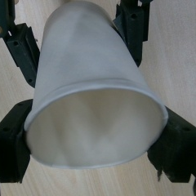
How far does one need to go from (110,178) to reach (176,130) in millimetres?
168

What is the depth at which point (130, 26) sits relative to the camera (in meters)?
0.096

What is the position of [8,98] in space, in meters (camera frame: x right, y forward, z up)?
(-0.104, 0.194, 0.000)

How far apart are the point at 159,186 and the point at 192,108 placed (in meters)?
0.097

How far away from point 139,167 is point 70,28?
0.185m

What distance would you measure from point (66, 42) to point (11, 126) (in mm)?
39

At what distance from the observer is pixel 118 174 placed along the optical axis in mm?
213

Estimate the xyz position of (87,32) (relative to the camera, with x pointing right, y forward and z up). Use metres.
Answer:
(-0.004, 0.072, 0.027)

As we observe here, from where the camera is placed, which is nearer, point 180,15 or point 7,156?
point 7,156

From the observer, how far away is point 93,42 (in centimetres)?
6.8

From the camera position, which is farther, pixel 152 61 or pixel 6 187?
pixel 6 187

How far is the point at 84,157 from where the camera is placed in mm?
81

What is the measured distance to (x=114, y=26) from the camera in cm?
9.8

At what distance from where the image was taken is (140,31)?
98mm

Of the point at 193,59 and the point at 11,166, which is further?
the point at 193,59

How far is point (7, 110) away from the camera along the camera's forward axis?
19.6cm

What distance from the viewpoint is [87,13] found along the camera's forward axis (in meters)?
0.084
